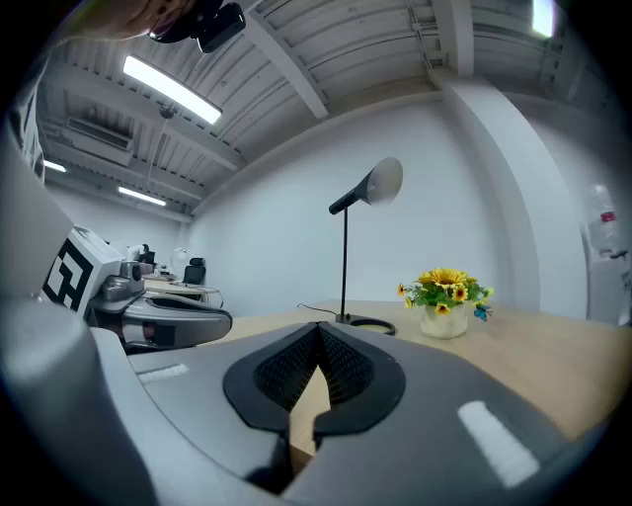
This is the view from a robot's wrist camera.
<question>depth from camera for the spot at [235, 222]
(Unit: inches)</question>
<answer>approx. 82.9 in</answer>
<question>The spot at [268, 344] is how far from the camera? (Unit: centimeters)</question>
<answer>approx. 6.8 cm</answer>
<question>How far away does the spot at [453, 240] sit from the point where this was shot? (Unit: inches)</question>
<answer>approx. 31.0 in</answer>
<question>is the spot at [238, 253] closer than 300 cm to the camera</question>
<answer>yep</answer>
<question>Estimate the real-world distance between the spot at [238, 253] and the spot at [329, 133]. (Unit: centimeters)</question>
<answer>approx. 193.3 cm</answer>
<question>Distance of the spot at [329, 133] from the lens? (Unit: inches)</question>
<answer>approx. 59.5 in</answer>
